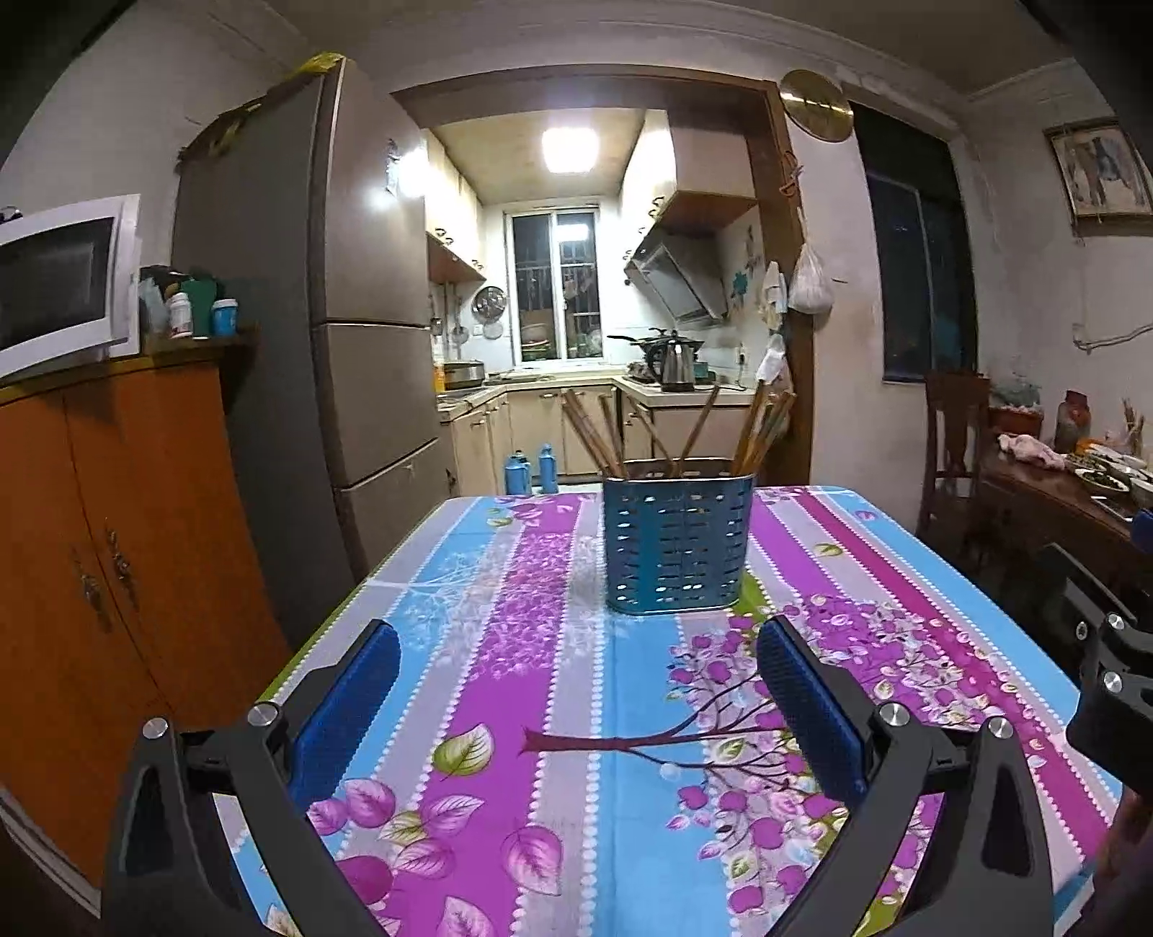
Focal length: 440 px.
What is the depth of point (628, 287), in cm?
336.1
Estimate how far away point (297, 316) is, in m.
0.745
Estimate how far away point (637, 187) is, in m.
2.228
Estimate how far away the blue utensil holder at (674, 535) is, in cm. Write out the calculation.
Actual size ≈ 14.2 cm
Opposite edges: (604, 538), (747, 534)
Size in pixels = sqrt((747 - 604)^2 + (538 - 534)^2) = 143 px
Distance from the camera = focal length * actual size / size in pixels = 440 * 14.2 / 143 = 43.7 cm
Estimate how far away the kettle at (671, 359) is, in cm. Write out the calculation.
Actual size ≈ 21.9 cm
Opposite edges: (645, 355), (694, 364)
Size in pixels = sqrt((694 - 645)^2 + (364 - 355)^2) = 50 px
Distance from the camera = focal length * actual size / size in pixels = 440 * 21.9 / 50 = 192.7 cm
